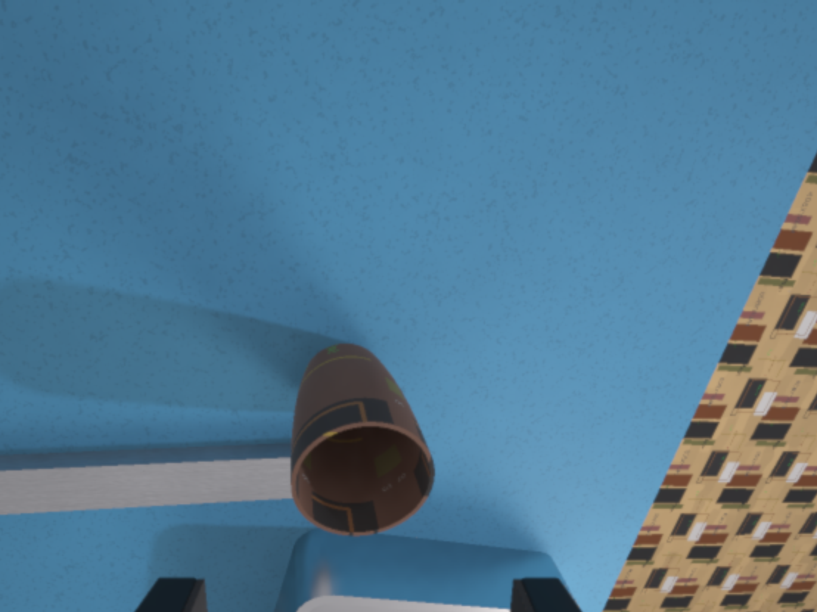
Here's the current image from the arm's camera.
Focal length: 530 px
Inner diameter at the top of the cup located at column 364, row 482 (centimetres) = 4.3 cm
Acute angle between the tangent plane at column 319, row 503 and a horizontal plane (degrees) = 89 deg
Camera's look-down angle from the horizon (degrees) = 65 deg
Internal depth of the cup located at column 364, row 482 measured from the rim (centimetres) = 6.3 cm
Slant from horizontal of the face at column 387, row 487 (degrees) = 88 deg
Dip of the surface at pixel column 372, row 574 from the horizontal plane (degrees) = 90 deg
